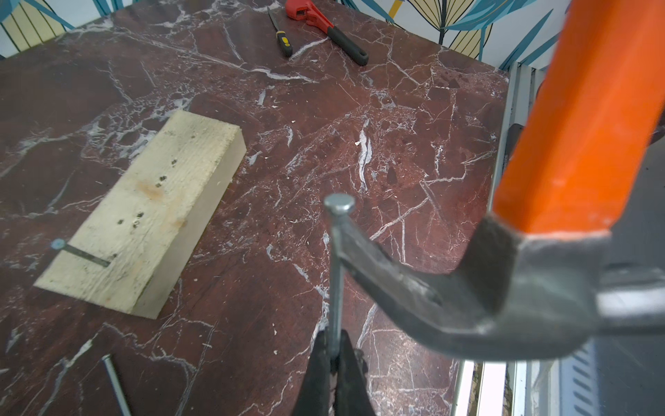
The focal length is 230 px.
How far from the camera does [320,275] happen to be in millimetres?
249

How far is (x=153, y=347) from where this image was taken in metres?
0.203

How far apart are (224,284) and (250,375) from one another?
80 mm

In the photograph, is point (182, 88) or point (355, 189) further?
point (182, 88)

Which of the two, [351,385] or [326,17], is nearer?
[351,385]

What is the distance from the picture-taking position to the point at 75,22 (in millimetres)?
419

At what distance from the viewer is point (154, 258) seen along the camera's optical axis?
0.656 ft

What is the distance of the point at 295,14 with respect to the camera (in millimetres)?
475

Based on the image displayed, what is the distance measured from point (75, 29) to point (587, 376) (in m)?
0.824

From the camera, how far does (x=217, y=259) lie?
0.802ft

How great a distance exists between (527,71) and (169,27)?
0.715 metres

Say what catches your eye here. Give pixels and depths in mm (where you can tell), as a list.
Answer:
- nail (338, 274)
- red wrench (324, 25): 465 mm

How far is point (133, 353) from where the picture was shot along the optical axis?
0.200 meters

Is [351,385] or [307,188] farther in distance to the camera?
[307,188]

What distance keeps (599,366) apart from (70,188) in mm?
592

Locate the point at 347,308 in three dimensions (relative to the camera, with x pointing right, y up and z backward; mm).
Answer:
(16, -96, -237)

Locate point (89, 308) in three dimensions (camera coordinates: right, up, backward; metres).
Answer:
(-0.220, -0.086, -0.211)

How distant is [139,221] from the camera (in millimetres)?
213
